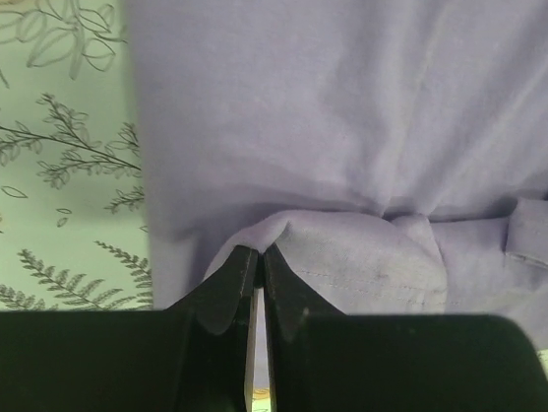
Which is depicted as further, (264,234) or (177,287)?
(177,287)

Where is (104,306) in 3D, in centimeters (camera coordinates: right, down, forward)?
(-7.8, 4.6, 17.6)

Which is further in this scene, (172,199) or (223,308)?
(172,199)

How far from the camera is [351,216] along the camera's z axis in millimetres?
169

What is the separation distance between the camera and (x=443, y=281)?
0.179m

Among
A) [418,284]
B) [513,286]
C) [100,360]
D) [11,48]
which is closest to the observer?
[100,360]

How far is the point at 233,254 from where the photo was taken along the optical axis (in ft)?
0.399

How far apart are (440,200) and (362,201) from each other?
43mm

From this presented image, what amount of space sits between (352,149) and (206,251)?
7.7 centimetres

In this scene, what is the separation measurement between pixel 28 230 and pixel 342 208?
13.0cm

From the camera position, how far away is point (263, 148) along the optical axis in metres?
0.151

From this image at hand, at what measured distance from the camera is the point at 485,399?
3.0 cm

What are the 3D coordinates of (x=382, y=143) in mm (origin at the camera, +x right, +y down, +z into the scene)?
(45, -26, 160)

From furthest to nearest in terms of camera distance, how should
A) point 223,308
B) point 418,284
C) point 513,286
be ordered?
1. point 513,286
2. point 418,284
3. point 223,308

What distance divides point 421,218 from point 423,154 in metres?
0.032

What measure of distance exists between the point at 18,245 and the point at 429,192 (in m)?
0.180

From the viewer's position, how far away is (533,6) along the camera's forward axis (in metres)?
0.149

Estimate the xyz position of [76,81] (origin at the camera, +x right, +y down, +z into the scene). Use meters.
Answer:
(-0.064, -0.040, 0.122)

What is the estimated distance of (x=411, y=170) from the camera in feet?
0.580

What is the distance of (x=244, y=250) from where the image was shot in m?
0.125

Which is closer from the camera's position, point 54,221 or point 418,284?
point 54,221

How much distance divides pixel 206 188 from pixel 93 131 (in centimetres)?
4.6

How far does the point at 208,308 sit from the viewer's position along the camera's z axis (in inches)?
3.17
